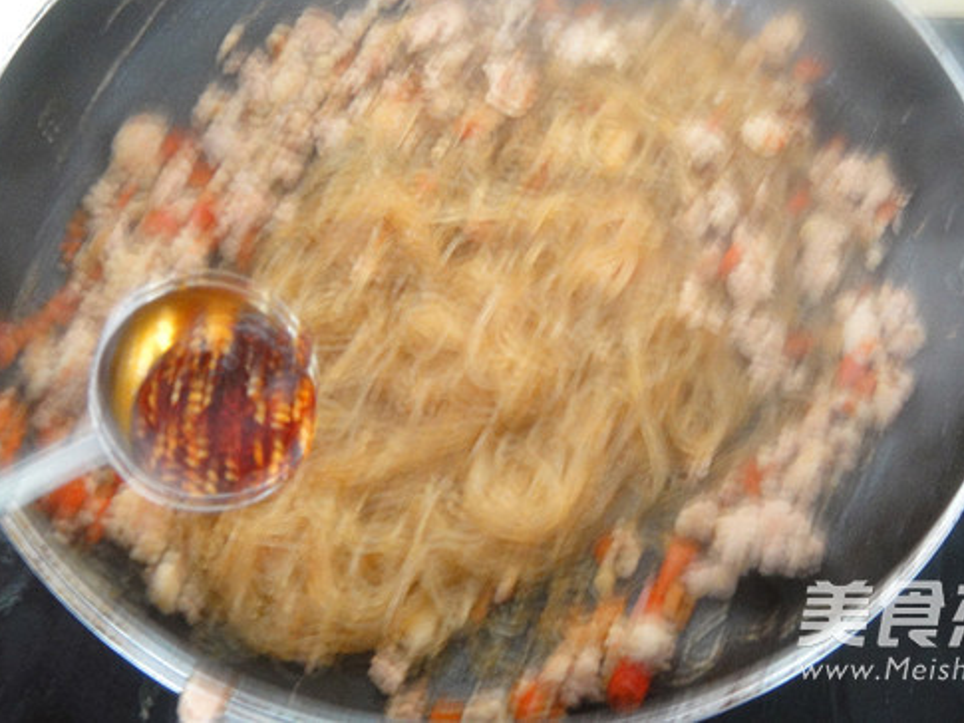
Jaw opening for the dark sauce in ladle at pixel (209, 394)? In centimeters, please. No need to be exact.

Around 4cm across.

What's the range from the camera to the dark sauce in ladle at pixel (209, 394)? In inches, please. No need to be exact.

Looks like 11in.

